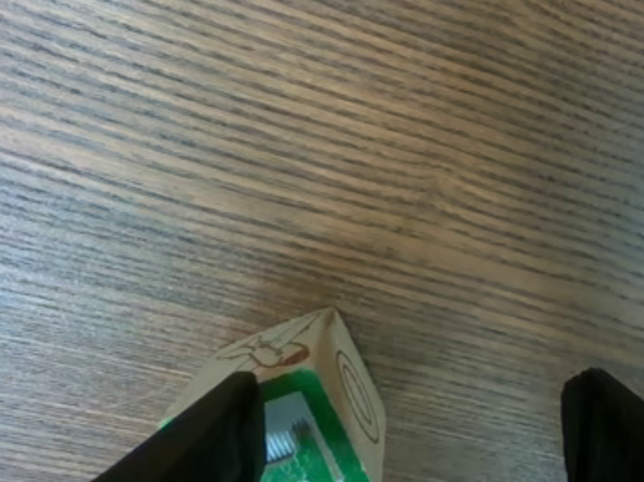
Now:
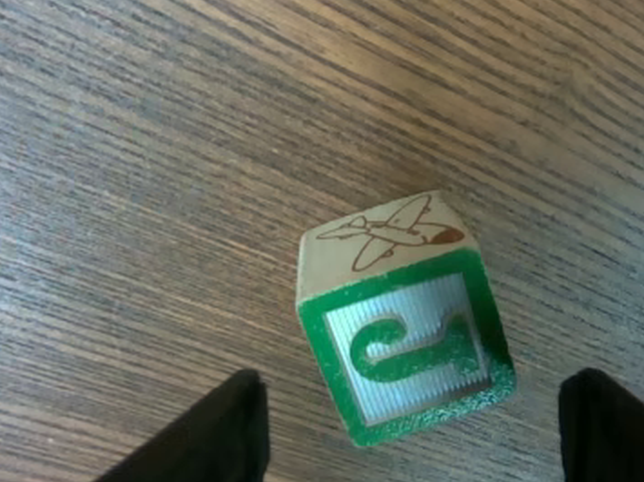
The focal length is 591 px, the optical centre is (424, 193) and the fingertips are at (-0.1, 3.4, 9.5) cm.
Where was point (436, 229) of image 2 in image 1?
[295, 349]
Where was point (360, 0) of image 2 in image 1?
[215, 150]
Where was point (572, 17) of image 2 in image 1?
[424, 128]
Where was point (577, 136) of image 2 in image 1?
[455, 234]
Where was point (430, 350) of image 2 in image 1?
[285, 467]
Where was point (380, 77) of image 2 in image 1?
[249, 212]
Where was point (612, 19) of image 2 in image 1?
[466, 123]
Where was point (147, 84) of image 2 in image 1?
[46, 249]
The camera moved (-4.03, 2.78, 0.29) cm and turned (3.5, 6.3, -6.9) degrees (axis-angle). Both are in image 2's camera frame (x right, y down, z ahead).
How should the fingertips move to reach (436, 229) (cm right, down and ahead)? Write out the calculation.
Match in image 1: (295, 349)
Lens distortion: small
Without the rotation = (295, 349) rotated by (-3.5, -6.3, 6.9) degrees = (201, 372)
Disparity in x = 201 - 436 = -235 px
Pixels from centre = 201 - 424 = -223 px
Depth = (focal length · move right - pixels from centre · move ahead) / disparity = (591 · (-4.03) - (-223) · 0.29) / (-235) = (-2381.73 - (-64.67)) / (-235) = -2317.06 / (-235) = 9.9 cm
Right of the camera = (x - centre x) · depth / focal length = (436 - 424) · 9.9 / 591 = 0.2 cm
Down from the camera = (y - centre y) · depth / focal length = (229 - 193) · 9.9 / 591 = 0.6 cm
Offset = (right, down, depth) - fingertips = (0.2, 0.6, 9.9) - (-0.1, 3.4, 9.5) = (0.3, -2.8, 0.4) cm
Between the fingers? no
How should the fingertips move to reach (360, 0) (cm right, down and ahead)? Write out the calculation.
Match in image 1: (215, 150)
Lens distortion: small
Without the rotation = (215, 150) rotated by (-3.5, -6.3, 6.9) degrees = (145, 155)
Disparity in x = 145 - 360 = -215 px
Pixels from centre = 145 - 424 = -279 px
Depth = (focal length · move right - pixels from centre · move ahead) / disparity = (591 · (-4.03) - (-279) · 0.29) / (-215) = (-2381.73 - (-80.91)) / (-215) = -2300.82 / (-215) = 10.7 cm
Right of the camera = (x - centre x) · depth / focal length = (360 - 424) · 10.7 / 591 = -1.2 cm
Down from the camera = (y - centre y) · depth / focal length = (0 - 193) · 10.7 / 591 = -3.5 cm
Offset = (right, down, depth) - fingertips = (-1.2, -3.5, 10.7) - (-0.1, 3.4, 9.5) = (-1.1, -6.9, 1.2) cm
Between the fingers? no
